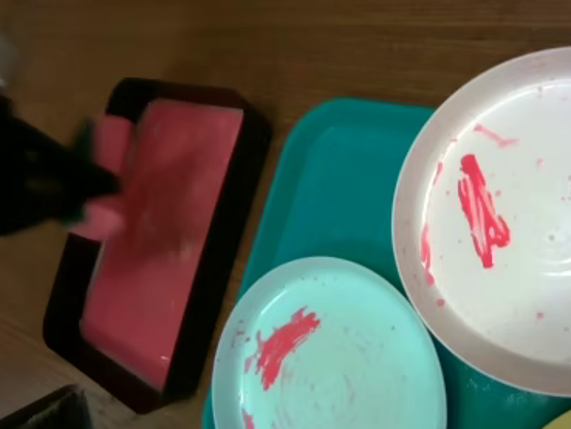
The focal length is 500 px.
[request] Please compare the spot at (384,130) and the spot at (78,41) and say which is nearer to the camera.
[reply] The spot at (384,130).
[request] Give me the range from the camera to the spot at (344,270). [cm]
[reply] 35 cm.
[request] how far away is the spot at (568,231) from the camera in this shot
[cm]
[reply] 27 cm.
